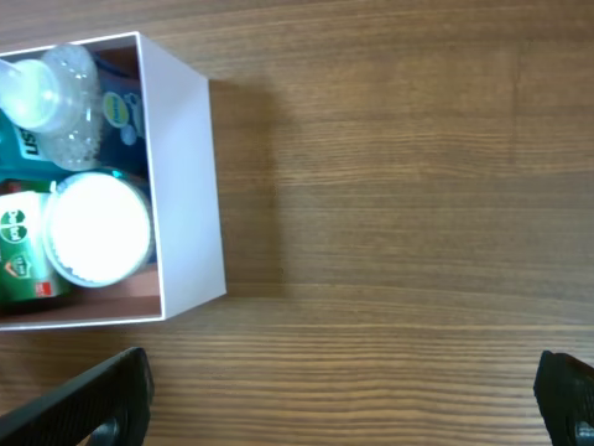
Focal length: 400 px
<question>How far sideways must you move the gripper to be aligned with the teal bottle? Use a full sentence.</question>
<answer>The sideways correction needed to align the end effector with the teal bottle is 22.6 cm to the left.</answer>
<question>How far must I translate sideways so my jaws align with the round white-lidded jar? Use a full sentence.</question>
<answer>Measured sideways from the fingers, the position of the round white-lidded jar is 18.0 cm to the left.</answer>
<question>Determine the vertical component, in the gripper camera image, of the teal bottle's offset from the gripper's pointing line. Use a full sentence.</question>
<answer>Aligning the fingers with the teal bottle, as seen in the wrist camera, takes a vertical move of 0.7 cm up.</answer>
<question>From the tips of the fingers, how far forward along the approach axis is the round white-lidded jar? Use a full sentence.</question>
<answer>Only counting the approach direction, the round white-lidded jar is forward of the fingertip plane by 18.3 cm.</answer>
